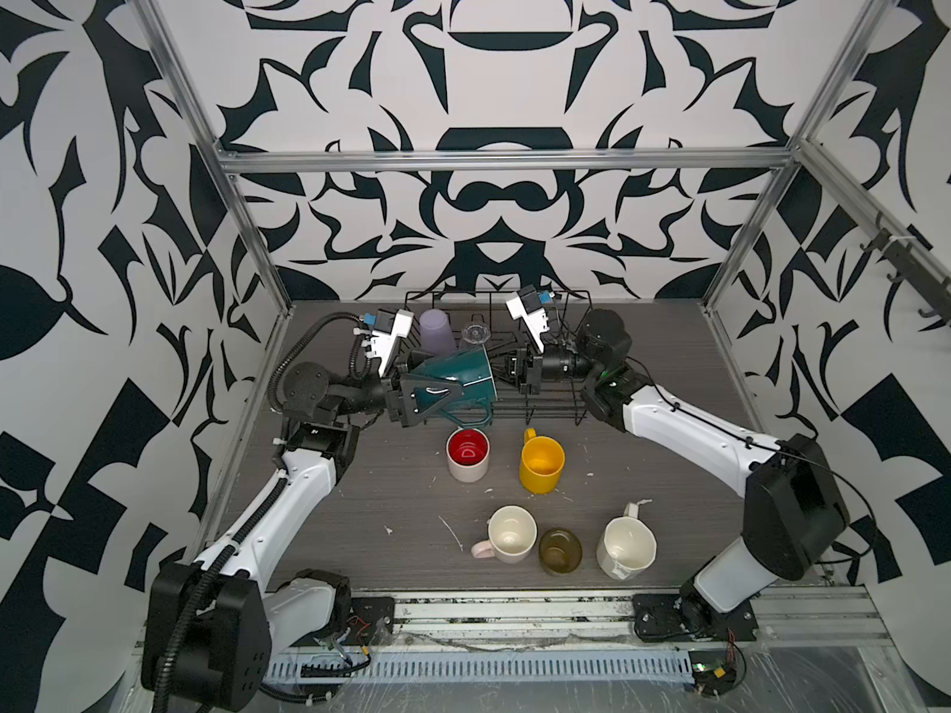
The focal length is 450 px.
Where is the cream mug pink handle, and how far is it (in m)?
(512, 536), 0.834 m
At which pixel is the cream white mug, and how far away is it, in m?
(626, 546), 0.824 m
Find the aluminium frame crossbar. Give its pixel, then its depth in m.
(481, 160), 0.954 m
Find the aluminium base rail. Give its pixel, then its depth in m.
(844, 620), 0.771 m
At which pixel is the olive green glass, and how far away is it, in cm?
(560, 551), 82.2 cm
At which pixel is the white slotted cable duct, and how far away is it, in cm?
(654, 666), 71.5 cm
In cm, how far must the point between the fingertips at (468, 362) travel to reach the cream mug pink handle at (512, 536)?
37.5
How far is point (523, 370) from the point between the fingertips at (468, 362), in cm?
8.3
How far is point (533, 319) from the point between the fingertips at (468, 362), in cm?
11.6
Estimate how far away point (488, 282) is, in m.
1.23
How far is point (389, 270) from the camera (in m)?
1.21
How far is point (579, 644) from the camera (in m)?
0.73
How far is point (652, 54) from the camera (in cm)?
81.8
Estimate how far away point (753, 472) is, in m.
0.47
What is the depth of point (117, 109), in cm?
71.0
